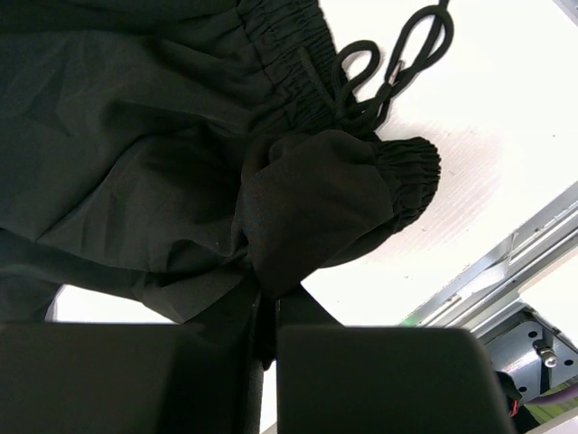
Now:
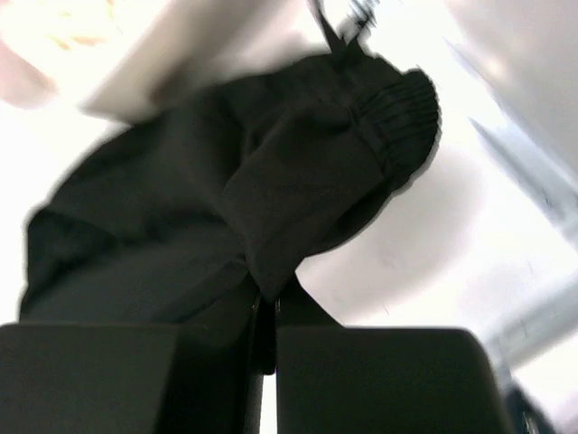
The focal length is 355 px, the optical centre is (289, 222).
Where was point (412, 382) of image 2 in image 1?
on the gripper
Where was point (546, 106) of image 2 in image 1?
out of view
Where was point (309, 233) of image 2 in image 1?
moved
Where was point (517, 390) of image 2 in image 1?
[528, 313]
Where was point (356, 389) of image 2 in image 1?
on the gripper
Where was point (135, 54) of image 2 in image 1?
out of view
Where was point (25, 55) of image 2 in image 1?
out of view
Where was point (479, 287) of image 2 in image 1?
[472, 185]
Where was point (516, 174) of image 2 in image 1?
out of view
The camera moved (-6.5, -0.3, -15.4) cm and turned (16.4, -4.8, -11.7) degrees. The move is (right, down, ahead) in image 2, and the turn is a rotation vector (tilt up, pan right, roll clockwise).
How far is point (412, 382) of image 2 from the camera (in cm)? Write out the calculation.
Match in image 1: it moves with the camera, so can't triangulate
Estimated depth ≈ 3.0 cm
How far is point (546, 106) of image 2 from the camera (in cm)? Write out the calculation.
Match in image 1: out of view, so can't triangulate
Estimated depth ≈ 32.7 cm
